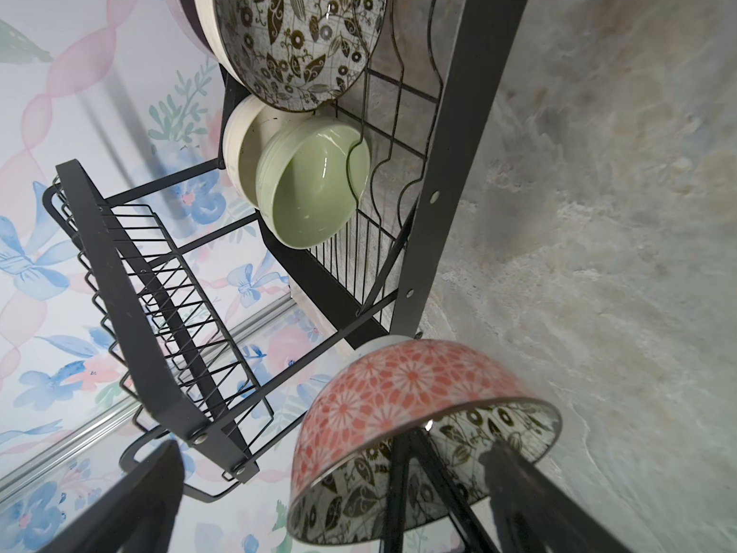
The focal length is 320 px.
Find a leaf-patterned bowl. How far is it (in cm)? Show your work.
Location: (299, 38)
Endpoints: (225, 50), (373, 50)
Size in the image = 373 − 225 = 148 px
Actual size ≈ 11.0 cm
Distance from the camera = focal length × actual size ÷ size in the image = 320 × 11.0 ÷ 148 = 23.8 cm
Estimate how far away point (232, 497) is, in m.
0.622
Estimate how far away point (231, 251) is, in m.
0.635
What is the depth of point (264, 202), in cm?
27.2
